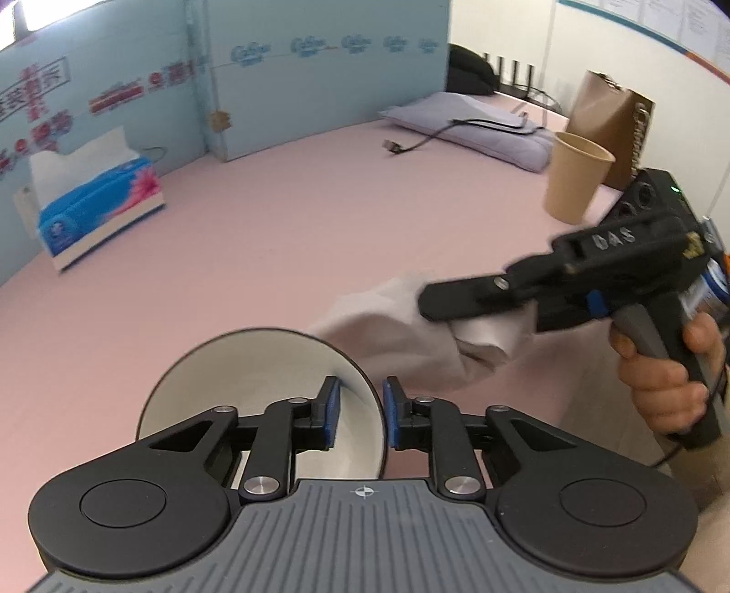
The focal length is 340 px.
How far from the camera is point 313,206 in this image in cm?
33.2

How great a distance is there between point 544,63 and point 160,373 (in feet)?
6.85

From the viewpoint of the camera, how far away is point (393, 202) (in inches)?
13.44

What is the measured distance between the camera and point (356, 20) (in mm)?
376

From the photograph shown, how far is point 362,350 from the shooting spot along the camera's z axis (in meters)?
0.16

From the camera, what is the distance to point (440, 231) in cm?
30.9

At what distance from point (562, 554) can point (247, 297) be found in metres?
0.25

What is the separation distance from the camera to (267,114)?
0.40 meters

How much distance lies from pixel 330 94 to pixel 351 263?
1.102 feet

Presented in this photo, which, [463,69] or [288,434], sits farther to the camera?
[463,69]

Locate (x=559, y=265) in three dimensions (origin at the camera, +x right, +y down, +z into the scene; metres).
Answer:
(0.080, -0.017, 0.122)

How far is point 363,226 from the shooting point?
12.15 inches

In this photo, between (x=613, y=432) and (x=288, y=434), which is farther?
(x=613, y=432)

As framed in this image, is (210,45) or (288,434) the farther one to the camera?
(210,45)

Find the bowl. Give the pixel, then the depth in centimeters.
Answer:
(256, 365), 16.2 centimeters

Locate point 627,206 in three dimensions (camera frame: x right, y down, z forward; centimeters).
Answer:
(17.5, -6.7, 17.0)

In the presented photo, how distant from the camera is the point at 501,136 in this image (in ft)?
1.41

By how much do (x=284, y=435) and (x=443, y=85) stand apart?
2.335ft
